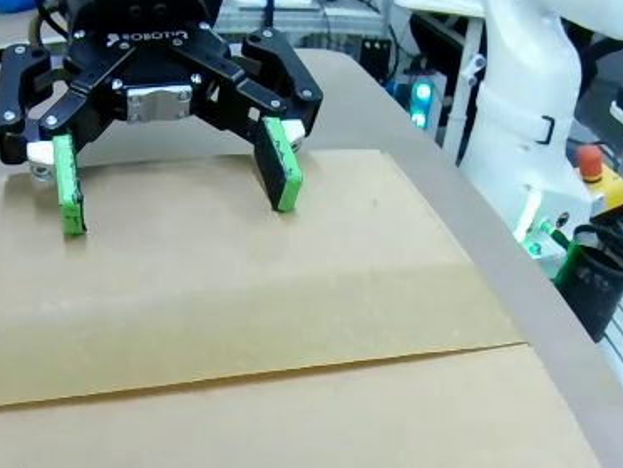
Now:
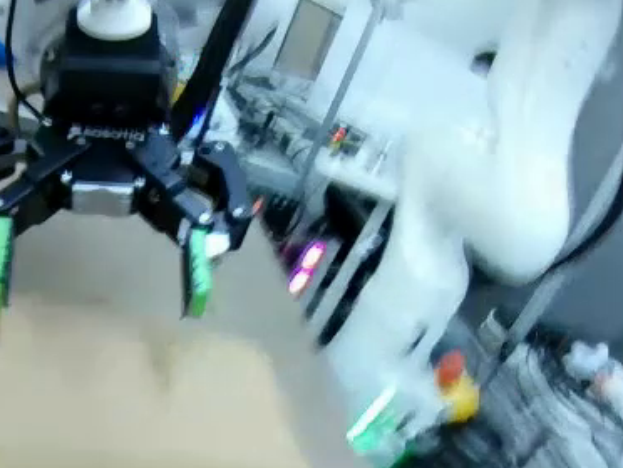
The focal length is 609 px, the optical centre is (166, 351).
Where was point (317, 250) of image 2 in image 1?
[425, 87]
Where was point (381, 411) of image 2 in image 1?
[534, 217]
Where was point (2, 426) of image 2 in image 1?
[106, 292]
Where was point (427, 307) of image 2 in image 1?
[547, 96]
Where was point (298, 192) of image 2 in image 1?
[386, 30]
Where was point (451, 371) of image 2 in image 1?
[591, 167]
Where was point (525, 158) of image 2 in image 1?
out of view
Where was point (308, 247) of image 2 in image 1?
[416, 84]
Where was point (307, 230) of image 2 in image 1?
[408, 69]
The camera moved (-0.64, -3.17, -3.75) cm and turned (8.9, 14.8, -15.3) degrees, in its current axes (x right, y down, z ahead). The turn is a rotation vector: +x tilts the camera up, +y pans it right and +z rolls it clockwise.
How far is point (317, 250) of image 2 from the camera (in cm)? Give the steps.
Same point in image 1: (425, 87)
Lens distortion: too large to triangulate
Estimated depth ≈ 212.4 cm
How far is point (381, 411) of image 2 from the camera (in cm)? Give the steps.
Same point in image 1: (534, 217)
Lens distortion: too large to triangulate
Estimated depth ≈ 71.2 cm
